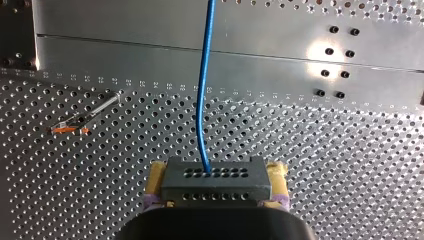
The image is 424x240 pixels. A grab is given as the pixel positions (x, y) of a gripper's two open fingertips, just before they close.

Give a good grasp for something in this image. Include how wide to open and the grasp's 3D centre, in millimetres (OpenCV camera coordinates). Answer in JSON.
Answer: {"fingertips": [[62, 96], [94, 145]], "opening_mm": 61, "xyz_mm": [-144, -7, 325]}

